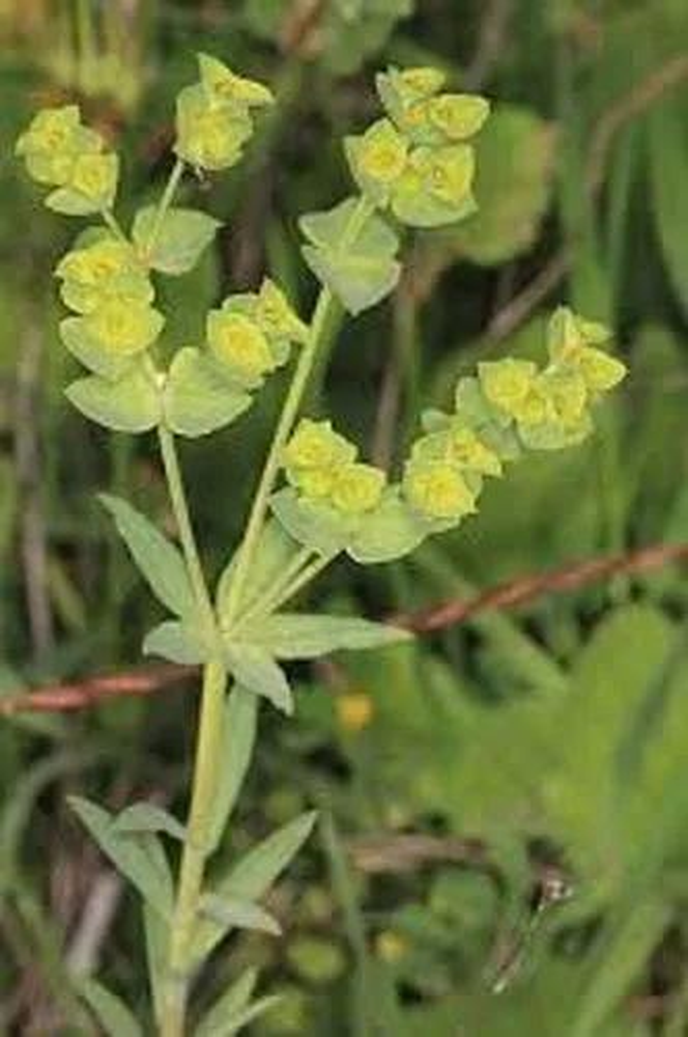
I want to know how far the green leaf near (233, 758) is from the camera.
27.4 in
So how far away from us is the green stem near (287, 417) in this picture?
25.0 in
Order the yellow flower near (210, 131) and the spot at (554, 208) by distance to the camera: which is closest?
the yellow flower near (210, 131)
